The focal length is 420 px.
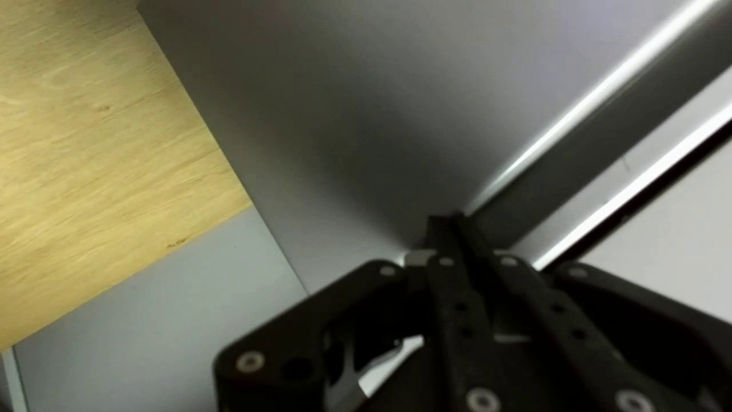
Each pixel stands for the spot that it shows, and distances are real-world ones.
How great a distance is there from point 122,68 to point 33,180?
157 millimetres

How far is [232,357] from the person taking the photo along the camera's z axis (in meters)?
0.091

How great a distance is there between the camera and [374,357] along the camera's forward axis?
0.408 ft

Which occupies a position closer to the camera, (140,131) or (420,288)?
(420,288)

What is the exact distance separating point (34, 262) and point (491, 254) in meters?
0.584

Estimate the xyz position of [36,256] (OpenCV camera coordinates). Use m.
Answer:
(-0.398, 0.059, 0.503)

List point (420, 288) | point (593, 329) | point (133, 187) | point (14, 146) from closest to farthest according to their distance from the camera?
point (593, 329)
point (420, 288)
point (14, 146)
point (133, 187)

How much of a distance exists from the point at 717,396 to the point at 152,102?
0.478m

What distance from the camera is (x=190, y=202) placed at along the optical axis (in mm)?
583

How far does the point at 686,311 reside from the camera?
0.340 ft

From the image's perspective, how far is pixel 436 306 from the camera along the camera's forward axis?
10.1 cm

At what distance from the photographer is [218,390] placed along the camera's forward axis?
84 millimetres

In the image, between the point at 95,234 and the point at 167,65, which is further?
the point at 95,234

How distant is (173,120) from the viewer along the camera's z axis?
0.463 m

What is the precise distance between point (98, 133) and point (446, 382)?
46.7 cm

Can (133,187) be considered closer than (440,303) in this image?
No

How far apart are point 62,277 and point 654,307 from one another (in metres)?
0.658

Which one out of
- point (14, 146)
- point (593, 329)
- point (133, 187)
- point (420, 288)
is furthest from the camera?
point (133, 187)

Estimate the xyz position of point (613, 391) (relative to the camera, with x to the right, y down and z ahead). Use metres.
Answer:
(0.042, 0.031, 0.071)

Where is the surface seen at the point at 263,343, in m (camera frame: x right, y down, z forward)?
(-0.024, 0.031, 0.095)

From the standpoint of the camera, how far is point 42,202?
45.3 centimetres

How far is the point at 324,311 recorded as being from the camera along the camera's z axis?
106 mm

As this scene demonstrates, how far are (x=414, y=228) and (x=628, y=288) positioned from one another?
8.8cm
